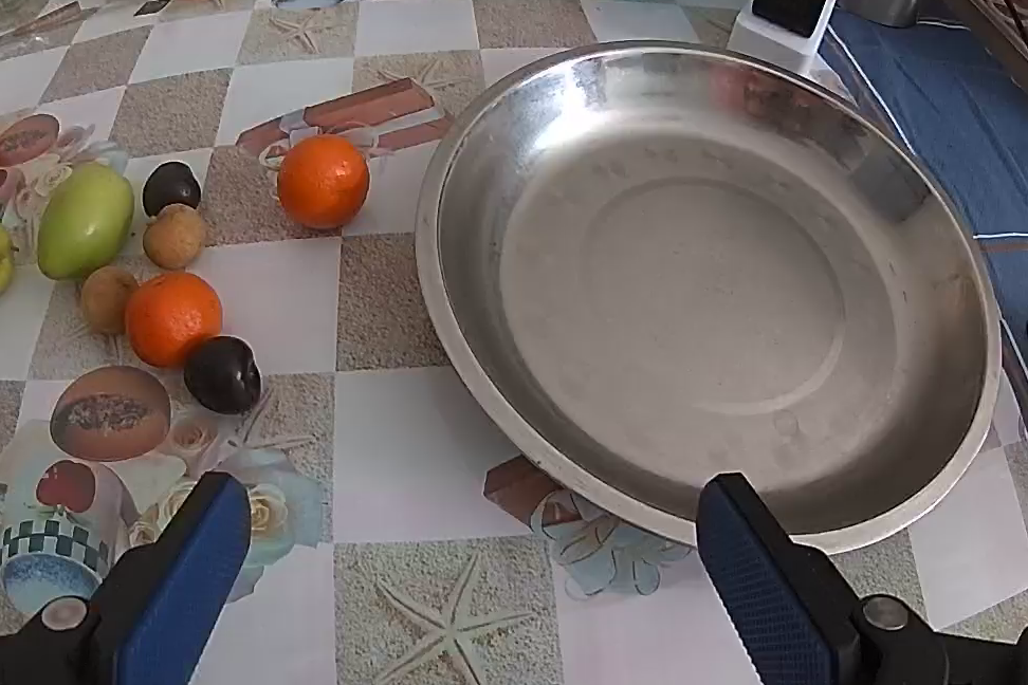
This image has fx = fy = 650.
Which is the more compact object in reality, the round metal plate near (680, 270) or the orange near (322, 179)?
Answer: the orange
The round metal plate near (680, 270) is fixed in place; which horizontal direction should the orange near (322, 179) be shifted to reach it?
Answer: right
